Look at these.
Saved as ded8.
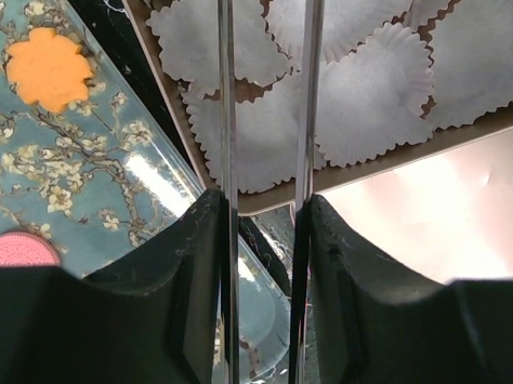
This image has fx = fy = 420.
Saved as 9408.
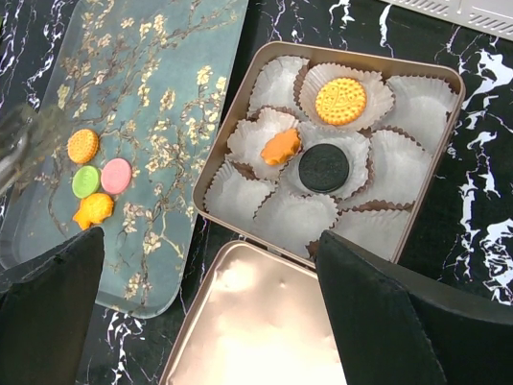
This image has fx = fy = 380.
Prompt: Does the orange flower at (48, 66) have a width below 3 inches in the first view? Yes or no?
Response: yes

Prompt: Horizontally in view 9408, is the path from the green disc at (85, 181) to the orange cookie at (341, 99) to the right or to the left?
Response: right

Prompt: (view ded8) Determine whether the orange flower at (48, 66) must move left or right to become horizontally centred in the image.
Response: right

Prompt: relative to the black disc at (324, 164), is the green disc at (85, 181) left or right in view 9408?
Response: left

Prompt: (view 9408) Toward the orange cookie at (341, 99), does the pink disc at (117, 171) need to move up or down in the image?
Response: up

